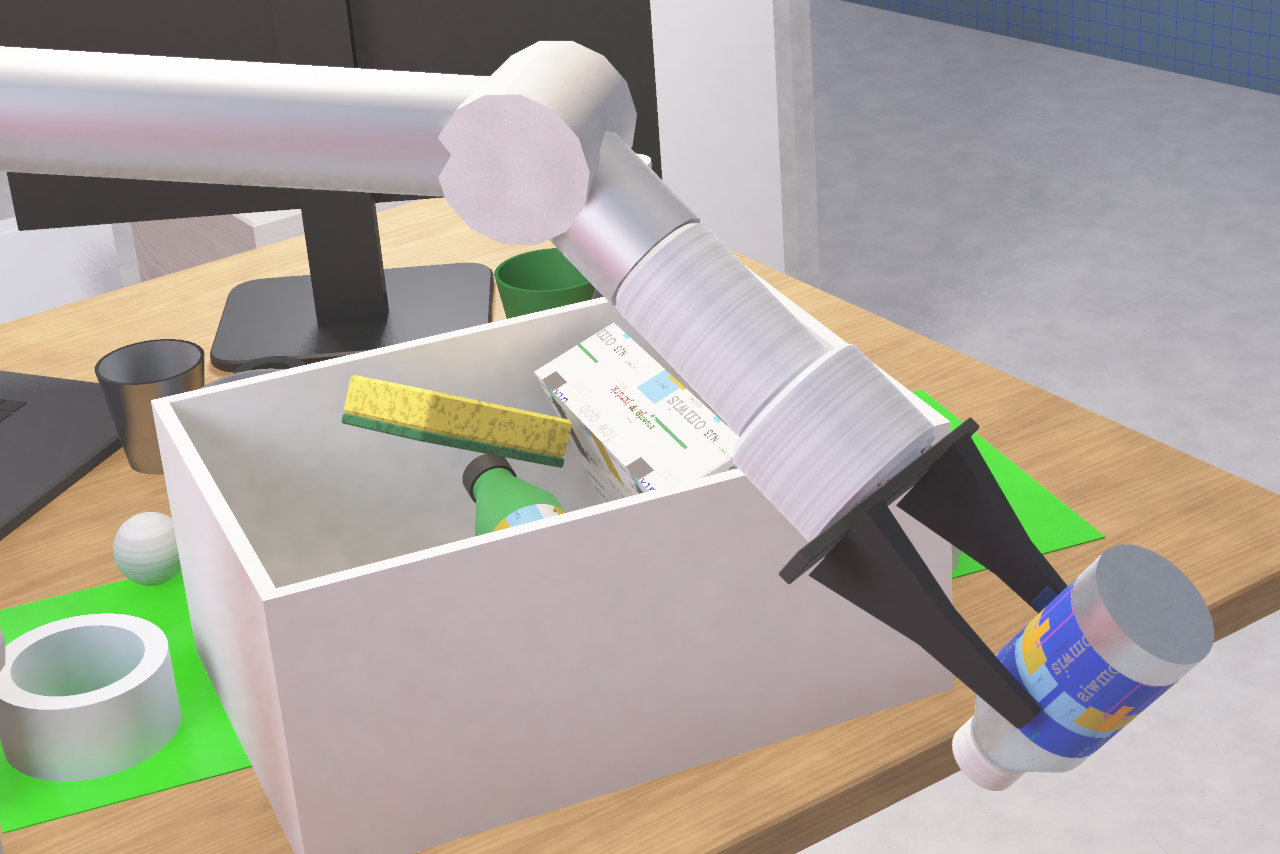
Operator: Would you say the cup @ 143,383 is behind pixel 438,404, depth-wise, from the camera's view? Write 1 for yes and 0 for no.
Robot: 1
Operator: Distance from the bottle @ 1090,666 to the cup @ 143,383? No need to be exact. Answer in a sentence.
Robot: That's roughly 3 feet.
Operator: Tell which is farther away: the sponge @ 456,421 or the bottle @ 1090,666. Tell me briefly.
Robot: the sponge
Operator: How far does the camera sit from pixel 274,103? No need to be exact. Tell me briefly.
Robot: About 3 feet from the camera.
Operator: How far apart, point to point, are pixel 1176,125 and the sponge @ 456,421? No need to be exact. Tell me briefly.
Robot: Straight line: 13 feet.
